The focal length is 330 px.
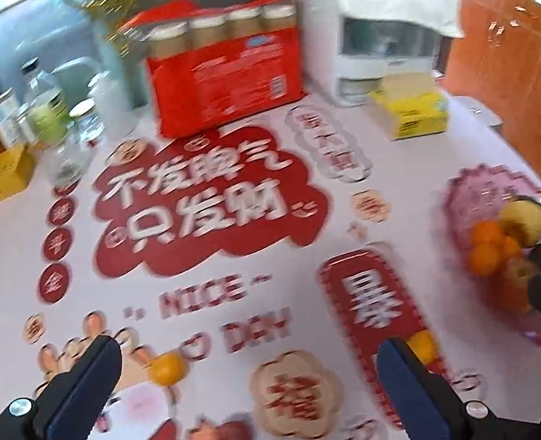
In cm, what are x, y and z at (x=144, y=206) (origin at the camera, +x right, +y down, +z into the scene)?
(-17.9, -2.1, 43.9)

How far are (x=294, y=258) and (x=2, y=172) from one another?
21.41 inches

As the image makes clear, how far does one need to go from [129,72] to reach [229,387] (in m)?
0.629

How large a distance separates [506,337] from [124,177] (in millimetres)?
591

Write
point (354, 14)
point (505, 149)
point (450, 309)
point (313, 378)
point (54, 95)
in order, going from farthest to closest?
point (505, 149)
point (54, 95)
point (354, 14)
point (450, 309)
point (313, 378)

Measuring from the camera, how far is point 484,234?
34.0cm

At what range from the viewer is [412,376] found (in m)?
0.084

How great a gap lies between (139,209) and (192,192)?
0.259ft

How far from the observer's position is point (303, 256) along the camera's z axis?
1.253ft

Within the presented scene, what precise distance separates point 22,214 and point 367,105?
2.146 ft

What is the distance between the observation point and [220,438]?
24.8cm

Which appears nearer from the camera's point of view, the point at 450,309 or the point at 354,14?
the point at 450,309

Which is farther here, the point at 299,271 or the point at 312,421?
the point at 299,271

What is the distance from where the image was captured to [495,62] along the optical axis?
1499mm

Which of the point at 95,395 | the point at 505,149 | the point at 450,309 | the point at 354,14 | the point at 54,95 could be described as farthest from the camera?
the point at 505,149

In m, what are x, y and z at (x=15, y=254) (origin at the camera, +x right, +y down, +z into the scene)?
(-0.388, 0.044, 0.385)

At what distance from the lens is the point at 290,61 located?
0.547 m

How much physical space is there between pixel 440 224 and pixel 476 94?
6.440ft

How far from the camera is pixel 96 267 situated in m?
0.372

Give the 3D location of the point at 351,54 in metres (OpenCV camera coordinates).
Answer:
(0.145, -0.291, 0.510)

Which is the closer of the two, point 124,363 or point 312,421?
point 312,421

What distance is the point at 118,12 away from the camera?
19.43 inches

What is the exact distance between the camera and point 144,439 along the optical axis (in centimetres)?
24.1
